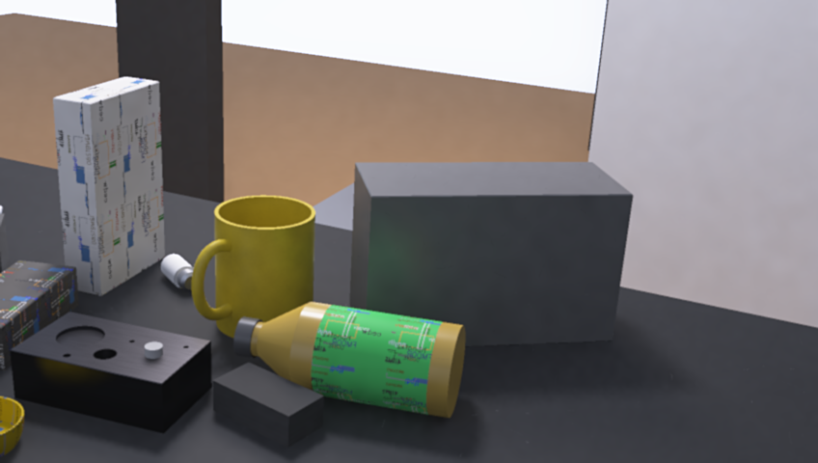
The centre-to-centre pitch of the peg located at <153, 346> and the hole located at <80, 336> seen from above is 6.4 cm.
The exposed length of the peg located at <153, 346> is 0.7 cm.
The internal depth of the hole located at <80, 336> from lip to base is 0.3 cm.
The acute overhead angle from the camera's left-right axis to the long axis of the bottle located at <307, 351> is 13 deg.
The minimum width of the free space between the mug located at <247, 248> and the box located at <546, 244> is 3.7 cm.
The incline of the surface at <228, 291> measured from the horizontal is 90 deg.
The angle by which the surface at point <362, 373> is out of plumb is 7 deg.
